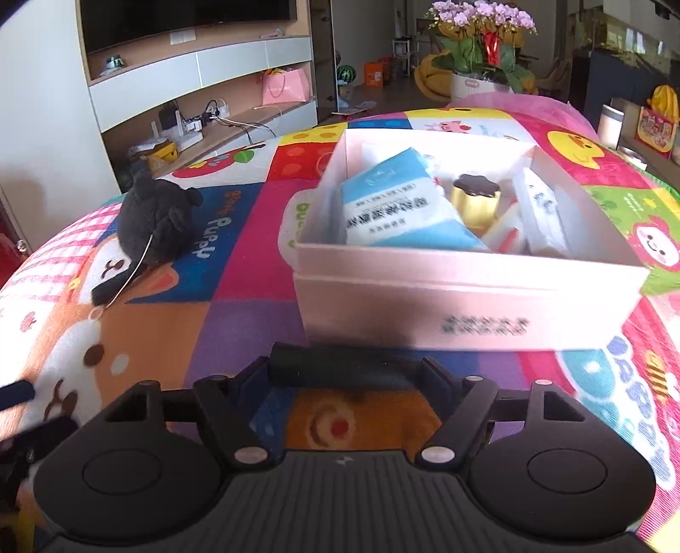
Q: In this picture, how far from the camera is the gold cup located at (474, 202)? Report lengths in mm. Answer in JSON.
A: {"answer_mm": 225}
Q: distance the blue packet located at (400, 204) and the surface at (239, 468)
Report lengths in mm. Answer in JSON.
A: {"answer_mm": 147}
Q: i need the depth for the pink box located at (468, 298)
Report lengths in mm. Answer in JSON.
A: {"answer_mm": 142}
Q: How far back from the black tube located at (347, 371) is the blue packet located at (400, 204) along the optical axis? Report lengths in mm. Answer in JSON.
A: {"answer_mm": 39}
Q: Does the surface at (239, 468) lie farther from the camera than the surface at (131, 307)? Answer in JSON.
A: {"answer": false}
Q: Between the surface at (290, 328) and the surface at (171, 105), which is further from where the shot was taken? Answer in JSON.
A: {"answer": "surface at (171, 105)"}
